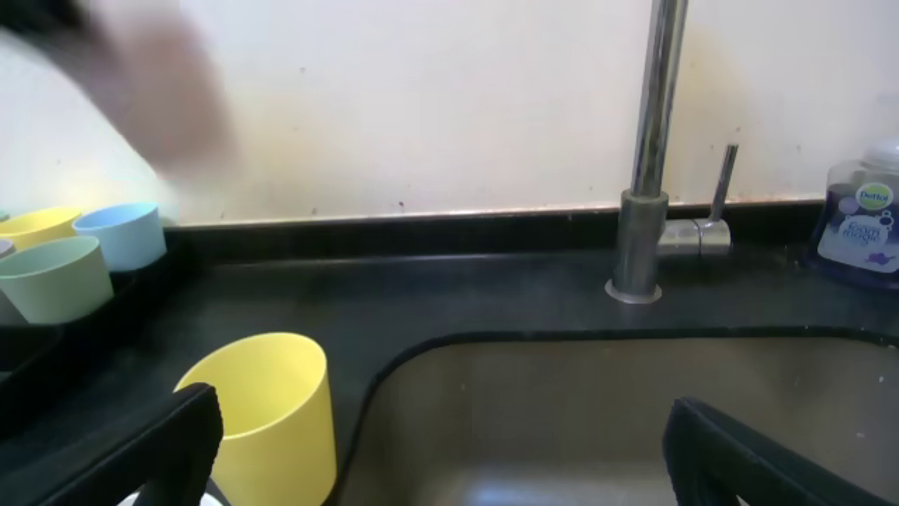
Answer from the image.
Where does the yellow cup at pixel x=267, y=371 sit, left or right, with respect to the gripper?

Left

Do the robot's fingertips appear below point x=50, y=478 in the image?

No

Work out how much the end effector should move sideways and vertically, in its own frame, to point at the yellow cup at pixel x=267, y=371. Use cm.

Left by 10.3 centimetres, down by 10.4 centimetres

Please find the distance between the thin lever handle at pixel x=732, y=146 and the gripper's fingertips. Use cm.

34.4 centimetres

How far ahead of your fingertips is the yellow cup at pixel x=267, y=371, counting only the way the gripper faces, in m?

0.120 metres

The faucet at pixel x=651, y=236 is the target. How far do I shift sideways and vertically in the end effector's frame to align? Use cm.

Right by 15.6 centimetres, down by 8.4 centimetres

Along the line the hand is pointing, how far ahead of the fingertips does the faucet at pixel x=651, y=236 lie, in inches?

10.1 inches

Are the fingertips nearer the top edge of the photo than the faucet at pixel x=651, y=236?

No

